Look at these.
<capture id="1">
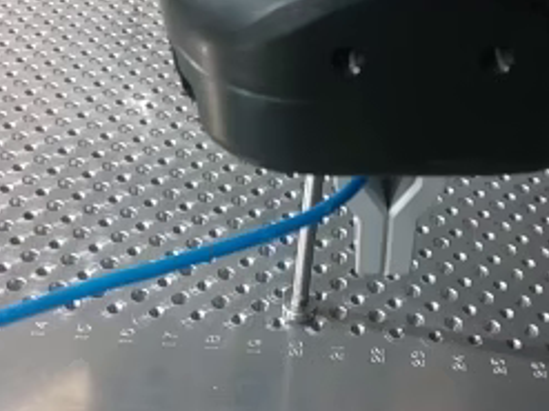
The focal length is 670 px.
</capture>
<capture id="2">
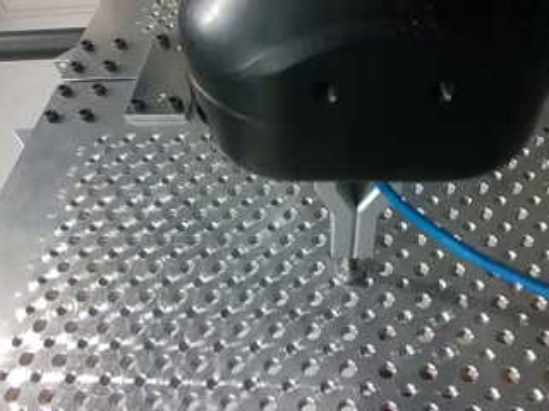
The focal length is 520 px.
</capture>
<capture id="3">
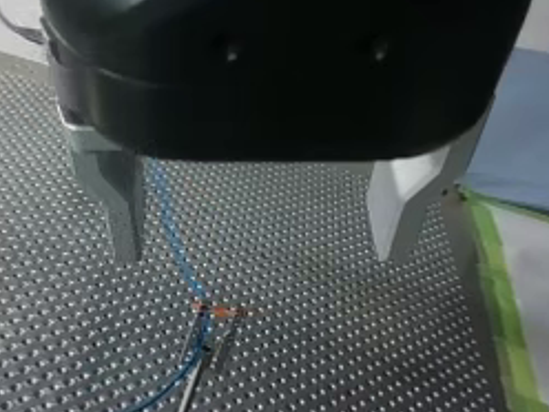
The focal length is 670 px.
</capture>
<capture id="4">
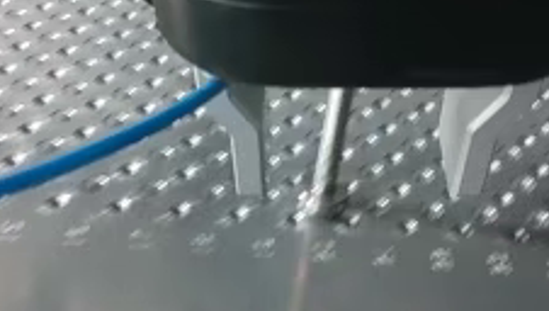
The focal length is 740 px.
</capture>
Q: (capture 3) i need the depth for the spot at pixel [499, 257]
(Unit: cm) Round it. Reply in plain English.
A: The spot at pixel [499, 257] appears at a camera distance of 97 cm.
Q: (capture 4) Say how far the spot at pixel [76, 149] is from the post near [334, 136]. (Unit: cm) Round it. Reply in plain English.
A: The distance of the spot at pixel [76, 149] from the post near [334, 136] is about 10 cm.
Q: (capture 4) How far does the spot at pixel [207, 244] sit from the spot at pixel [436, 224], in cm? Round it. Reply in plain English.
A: The distance from the spot at pixel [436, 224] to the spot at pixel [207, 244] is 8 cm.
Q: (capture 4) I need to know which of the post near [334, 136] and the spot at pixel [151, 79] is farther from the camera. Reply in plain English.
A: Of the pair the post near [334, 136] and the spot at pixel [151, 79], the one farther out is the spot at pixel [151, 79].
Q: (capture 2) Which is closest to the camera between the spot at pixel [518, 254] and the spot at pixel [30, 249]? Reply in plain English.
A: Between the spot at pixel [518, 254] and the spot at pixel [30, 249], the lens is nearest to the spot at pixel [518, 254].
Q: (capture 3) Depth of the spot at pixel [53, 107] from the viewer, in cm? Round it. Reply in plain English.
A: The camera is separated from the spot at pixel [53, 107] by 95 cm.
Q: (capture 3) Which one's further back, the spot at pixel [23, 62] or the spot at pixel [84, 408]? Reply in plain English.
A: When the spot at pixel [23, 62] and the spot at pixel [84, 408] are compared by camera distance, the farther is the spot at pixel [23, 62].
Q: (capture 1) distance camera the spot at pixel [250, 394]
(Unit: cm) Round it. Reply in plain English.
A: The camera sees the spot at pixel [250, 394] at a depth of 30 cm.
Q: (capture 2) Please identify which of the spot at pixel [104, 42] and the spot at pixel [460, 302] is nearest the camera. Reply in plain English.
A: In the depth comparison of the spot at pixel [104, 42] and the spot at pixel [460, 302], the closer one is the spot at pixel [460, 302].
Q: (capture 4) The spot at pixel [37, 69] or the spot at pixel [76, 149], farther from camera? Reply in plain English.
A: Comparing how far the spot at pixel [37, 69] and the spot at pixel [76, 149] are from the camera, the farther is the spot at pixel [37, 69].
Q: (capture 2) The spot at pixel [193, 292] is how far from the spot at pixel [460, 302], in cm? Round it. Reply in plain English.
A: The 3D distance between the spot at pixel [460, 302] and the spot at pixel [193, 292] comes to 15 cm.
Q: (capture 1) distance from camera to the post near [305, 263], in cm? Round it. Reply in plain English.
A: From the look of it, the post near [305, 263] is 32 cm from the camera.
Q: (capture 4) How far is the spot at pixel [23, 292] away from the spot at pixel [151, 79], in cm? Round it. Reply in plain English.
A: Straight-line distance, the spot at pixel [23, 292] to the spot at pixel [151, 79]: 13 cm.
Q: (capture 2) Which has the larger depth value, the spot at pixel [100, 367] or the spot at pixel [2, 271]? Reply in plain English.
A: Between the spot at pixel [2, 271] and the spot at pixel [100, 367], the one that lies farther from the camera is the spot at pixel [2, 271].
